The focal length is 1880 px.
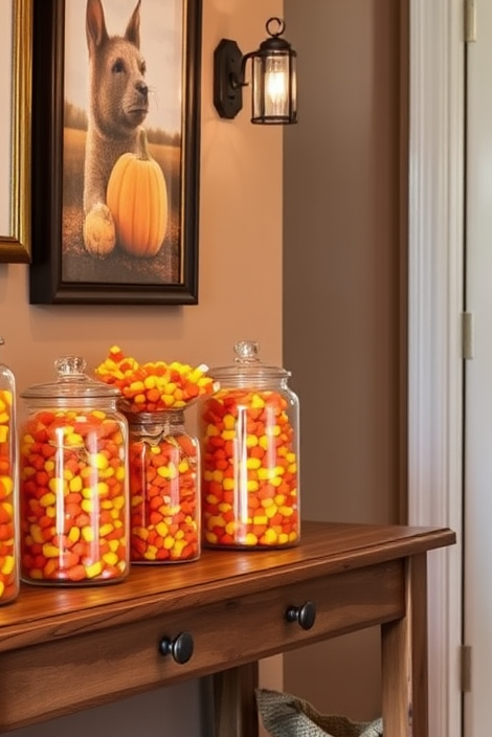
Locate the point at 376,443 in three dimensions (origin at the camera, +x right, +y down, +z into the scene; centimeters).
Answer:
(31, 18, 446)

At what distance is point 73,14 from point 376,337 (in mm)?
1566

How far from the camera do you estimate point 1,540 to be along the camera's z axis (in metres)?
2.47

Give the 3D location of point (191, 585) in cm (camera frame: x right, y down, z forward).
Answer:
(-8, 31, 270)

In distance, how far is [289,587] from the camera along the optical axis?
302 centimetres

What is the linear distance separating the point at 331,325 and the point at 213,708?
3.37 ft

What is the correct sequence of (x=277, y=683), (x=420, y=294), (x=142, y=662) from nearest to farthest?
(x=142, y=662), (x=277, y=683), (x=420, y=294)

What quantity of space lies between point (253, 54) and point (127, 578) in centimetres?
122

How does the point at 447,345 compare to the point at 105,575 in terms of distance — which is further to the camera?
the point at 447,345

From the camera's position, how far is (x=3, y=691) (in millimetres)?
2363

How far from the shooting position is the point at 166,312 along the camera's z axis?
3.47 m

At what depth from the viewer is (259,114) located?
356cm

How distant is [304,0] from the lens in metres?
4.11

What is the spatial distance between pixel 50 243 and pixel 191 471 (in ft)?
1.44

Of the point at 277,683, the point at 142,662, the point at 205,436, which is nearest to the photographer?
the point at 142,662

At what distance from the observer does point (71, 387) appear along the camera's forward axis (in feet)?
8.99

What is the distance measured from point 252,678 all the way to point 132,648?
3.45 ft

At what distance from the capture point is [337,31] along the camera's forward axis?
14.0 ft

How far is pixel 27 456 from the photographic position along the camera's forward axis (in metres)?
2.69

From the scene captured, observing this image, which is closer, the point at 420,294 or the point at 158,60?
the point at 158,60

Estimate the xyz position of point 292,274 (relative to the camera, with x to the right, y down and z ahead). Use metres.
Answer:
(0.10, -0.20, 4.10)

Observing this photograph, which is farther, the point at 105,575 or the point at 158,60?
the point at 158,60

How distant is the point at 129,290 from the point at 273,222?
24.2 inches
